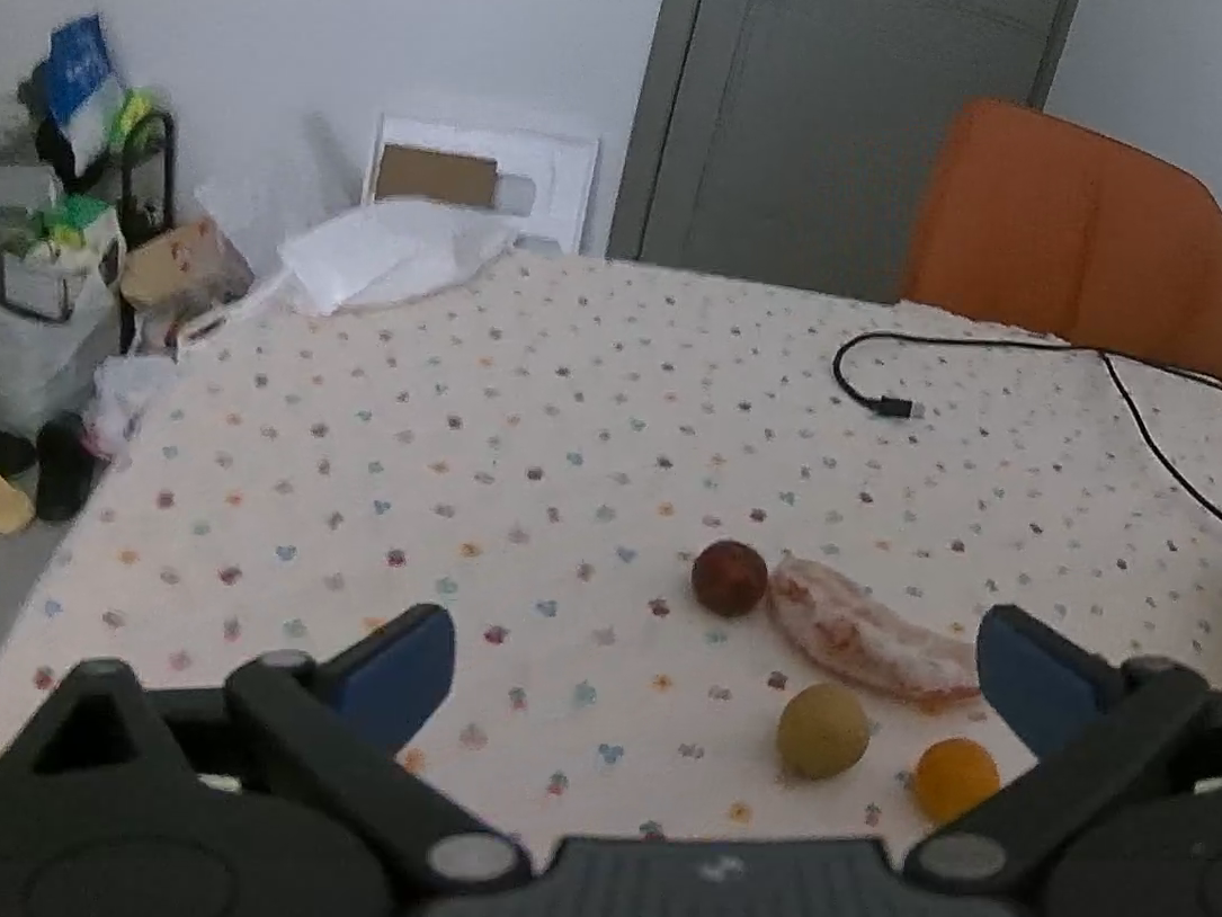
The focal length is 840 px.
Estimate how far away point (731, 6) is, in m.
1.516
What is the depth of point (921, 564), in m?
0.325
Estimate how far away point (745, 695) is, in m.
0.245
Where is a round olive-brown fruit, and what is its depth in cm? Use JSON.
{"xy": [826, 722], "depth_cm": 21.6}
